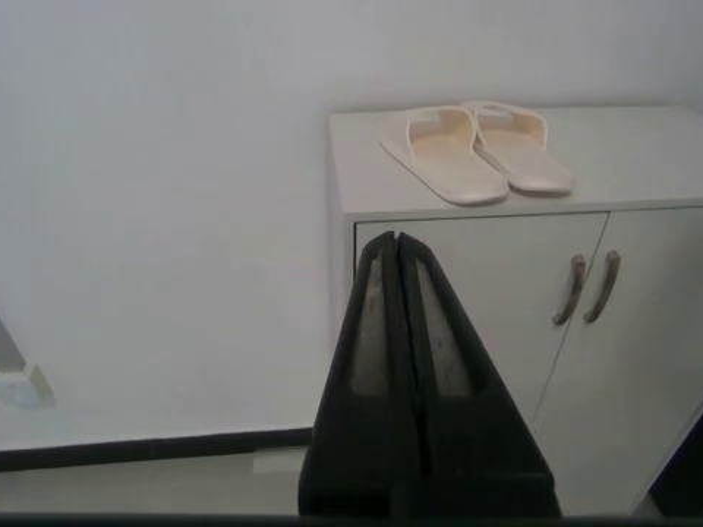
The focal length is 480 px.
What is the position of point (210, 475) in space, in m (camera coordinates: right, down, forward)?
(-0.260, 0.389, 0.873)

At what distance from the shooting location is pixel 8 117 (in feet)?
1.766

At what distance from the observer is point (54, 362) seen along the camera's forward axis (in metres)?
0.735

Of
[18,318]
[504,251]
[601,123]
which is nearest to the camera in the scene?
[504,251]

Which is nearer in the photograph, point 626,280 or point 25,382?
point 626,280

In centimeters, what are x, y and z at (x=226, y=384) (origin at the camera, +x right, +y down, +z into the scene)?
(-21.1, 20.3, 80.5)

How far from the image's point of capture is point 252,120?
22.45 inches

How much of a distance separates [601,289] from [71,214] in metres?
0.619

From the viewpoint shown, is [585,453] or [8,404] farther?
[8,404]

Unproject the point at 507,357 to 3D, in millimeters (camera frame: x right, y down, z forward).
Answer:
(161, 97, 490)

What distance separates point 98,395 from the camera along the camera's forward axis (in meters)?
0.787

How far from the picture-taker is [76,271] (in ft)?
2.138

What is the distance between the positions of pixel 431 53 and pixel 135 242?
17.52 inches

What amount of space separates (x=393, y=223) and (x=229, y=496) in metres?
0.703

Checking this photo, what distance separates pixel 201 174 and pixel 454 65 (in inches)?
13.22

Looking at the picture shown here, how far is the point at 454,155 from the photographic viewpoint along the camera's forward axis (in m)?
0.425

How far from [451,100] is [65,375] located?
70.9cm

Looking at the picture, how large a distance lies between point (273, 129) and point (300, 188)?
8.2 cm

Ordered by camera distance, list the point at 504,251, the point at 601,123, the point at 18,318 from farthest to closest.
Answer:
the point at 18,318
the point at 601,123
the point at 504,251

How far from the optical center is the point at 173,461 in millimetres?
885

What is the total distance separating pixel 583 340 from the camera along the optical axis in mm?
488

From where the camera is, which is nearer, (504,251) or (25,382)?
(504,251)

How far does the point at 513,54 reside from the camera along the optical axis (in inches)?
22.36
